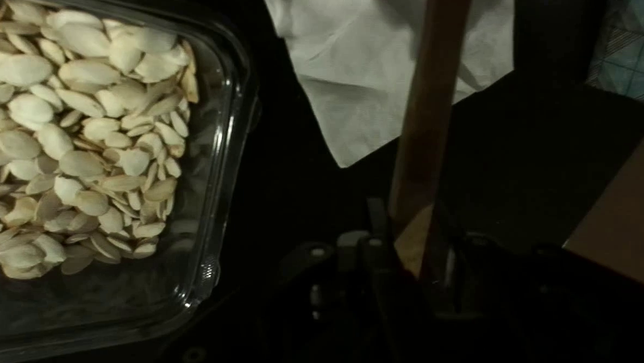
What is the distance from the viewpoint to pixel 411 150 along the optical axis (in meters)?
0.152

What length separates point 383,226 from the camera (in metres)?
0.142

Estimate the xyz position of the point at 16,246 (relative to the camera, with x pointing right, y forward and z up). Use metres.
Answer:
(-0.162, 0.214, -0.035)

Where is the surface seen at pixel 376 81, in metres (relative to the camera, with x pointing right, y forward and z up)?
(0.039, 0.281, 0.071)

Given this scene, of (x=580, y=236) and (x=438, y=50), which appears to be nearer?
(x=438, y=50)

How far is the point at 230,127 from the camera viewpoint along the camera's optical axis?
210 mm

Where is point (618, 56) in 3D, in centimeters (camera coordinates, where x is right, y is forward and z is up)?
(23.4, 31.2, 9.9)

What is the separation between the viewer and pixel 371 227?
0.144 metres

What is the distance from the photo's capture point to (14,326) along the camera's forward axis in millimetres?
210

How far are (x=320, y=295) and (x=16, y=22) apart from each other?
0.172 m

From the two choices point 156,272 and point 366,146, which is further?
point 366,146

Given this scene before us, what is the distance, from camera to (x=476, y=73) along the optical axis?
307 millimetres

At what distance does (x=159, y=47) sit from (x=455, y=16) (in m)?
0.136

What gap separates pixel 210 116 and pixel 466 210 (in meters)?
0.280

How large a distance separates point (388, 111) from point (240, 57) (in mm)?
125

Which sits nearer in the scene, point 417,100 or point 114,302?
point 417,100

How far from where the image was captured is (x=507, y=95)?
1.099 ft

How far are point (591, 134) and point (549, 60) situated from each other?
0.131 meters

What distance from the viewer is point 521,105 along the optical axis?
0.349m

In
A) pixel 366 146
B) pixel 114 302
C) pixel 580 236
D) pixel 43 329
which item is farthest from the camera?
pixel 580 236

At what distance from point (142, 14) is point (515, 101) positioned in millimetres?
295

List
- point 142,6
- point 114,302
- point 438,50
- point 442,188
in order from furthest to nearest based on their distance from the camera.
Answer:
point 442,188 > point 114,302 > point 142,6 > point 438,50

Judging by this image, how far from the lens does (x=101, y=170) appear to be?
8.36 inches
